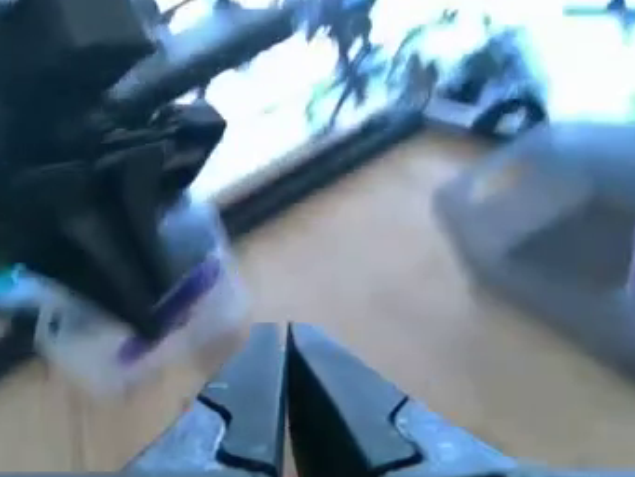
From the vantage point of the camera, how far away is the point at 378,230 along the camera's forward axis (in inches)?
24.59

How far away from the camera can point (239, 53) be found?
109.0cm

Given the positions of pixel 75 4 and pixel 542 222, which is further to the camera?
pixel 542 222

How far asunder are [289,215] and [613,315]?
0.431 metres

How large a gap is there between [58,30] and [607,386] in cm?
35.3

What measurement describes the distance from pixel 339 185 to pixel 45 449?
433 mm

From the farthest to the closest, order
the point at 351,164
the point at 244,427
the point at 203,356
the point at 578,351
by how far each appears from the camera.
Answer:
the point at 351,164 → the point at 203,356 → the point at 578,351 → the point at 244,427

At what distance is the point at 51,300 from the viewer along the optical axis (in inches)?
24.11

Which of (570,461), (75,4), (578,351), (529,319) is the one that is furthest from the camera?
(529,319)

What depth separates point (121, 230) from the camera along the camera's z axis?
23.9 cm

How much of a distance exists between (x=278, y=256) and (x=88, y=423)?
0.255 metres

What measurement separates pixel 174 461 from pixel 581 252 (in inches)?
18.61

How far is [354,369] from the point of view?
0.085 metres

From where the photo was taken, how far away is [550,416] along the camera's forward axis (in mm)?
378

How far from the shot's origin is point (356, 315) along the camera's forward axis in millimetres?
521

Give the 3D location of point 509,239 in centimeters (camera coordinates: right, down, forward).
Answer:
(15.1, 0.1, 51.5)

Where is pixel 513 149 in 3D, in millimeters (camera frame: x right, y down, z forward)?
(148, -68, 494)

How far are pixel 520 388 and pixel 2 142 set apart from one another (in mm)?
334

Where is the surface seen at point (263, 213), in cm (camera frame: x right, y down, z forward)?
(-6.8, -3.1, 73.7)

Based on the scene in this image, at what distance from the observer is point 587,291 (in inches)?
17.60

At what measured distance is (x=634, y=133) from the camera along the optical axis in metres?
0.467

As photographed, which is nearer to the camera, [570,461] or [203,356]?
[570,461]

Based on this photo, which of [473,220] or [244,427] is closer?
[244,427]
